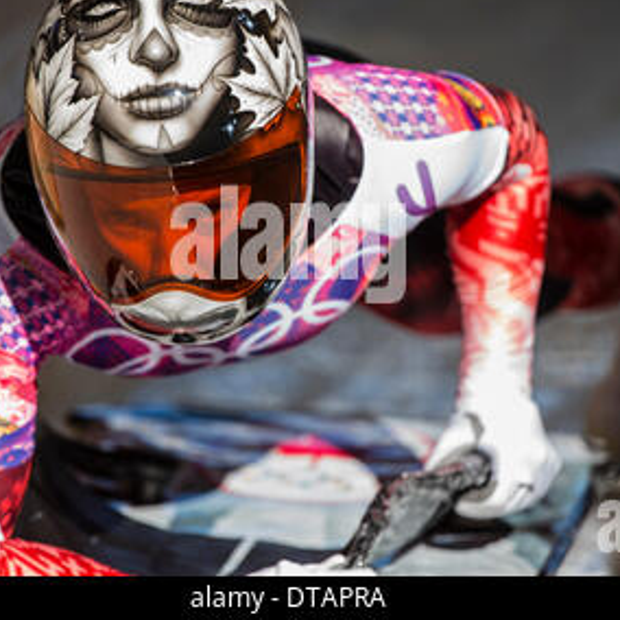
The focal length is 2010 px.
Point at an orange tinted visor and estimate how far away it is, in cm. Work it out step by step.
Location: (151, 225)
Opposite edges: (51, 225), (306, 197)
Size in pixels = sqrt((306 - 51)^2 + (225 - 197)^2) = 257 px
Physical size: about 22.9 cm
Depth = focal length * physical size / size in pixels = 2010 * 22.9 / 257 = 179.1 cm
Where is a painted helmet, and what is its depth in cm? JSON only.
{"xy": [171, 136], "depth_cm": 174.5}
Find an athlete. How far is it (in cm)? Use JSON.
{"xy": [271, 245], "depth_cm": 183.8}
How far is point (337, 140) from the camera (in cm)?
202.4
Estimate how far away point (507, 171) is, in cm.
222.9
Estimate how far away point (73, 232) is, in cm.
181.1
